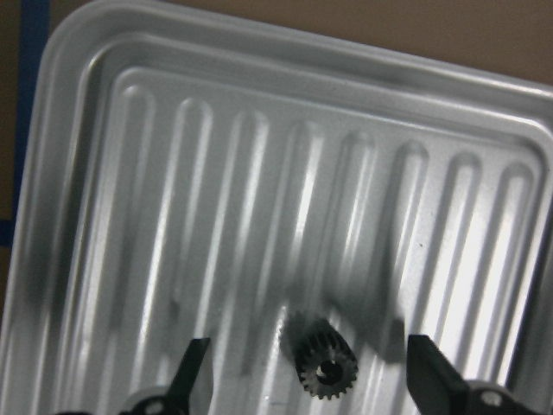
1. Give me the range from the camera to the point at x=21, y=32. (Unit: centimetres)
14.4 cm, roughly.
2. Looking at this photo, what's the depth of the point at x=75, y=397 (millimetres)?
Depth: 154 mm.
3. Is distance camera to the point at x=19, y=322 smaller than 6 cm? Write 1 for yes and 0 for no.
0
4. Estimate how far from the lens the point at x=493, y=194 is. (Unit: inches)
The point at x=493, y=194 sits about 6.0 in away.
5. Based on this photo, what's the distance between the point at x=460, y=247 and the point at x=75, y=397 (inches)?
They're about 6.3 in apart.
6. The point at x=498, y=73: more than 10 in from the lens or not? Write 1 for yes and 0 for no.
0
